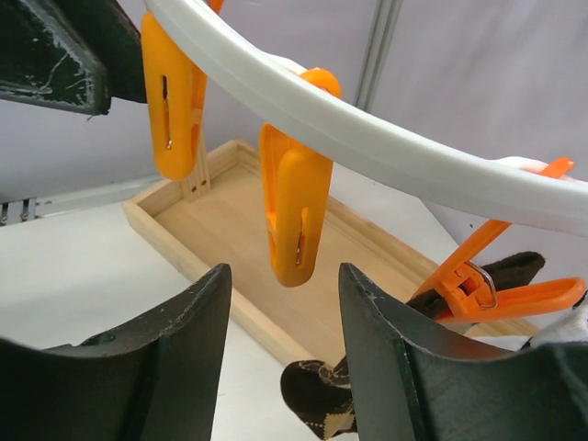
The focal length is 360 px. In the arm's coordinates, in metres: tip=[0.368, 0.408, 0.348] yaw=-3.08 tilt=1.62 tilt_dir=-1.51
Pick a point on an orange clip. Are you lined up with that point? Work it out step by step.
Orange clip: pixel (295, 172)
Where the gripper would land if lowered straight down: (284, 272)
Offset right in the picture ≈ -0.005 m, ignoring height (the point only appears right of the landing spot because of the viewpoint)
Offset up in the picture ≈ -0.009 m, ignoring height (the point only appears above the landing spot because of the viewpoint)
Picture right, in the arm's axes = (cos(yaw), sin(yaw)) = (cos(-3.08), sin(-3.08)) = (-0.998, -0.062)
Picture up, in the arm's axes = (-sin(yaw), cos(yaw)) = (0.062, -0.998)
Move = offset right × picture right + offset up × picture up = -0.005 × (-0.998, -0.062) + (-0.009) × (0.062, -0.998) = (0.004, 0.009) m
Goal = tip + move = (0.368, 0.408) + (0.004, 0.009) = (0.372, 0.417) m
Length of the move = √(0.004² + 0.009²) = 0.010 m
Lined up (within 0.02 m)? 0.010 < 0.02, so yes
